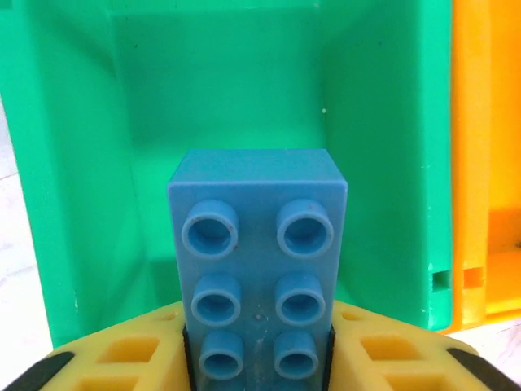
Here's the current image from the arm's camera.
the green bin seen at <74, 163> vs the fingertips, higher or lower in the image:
higher
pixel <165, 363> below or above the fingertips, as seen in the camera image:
below
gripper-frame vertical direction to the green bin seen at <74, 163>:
up
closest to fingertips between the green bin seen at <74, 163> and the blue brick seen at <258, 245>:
blue brick
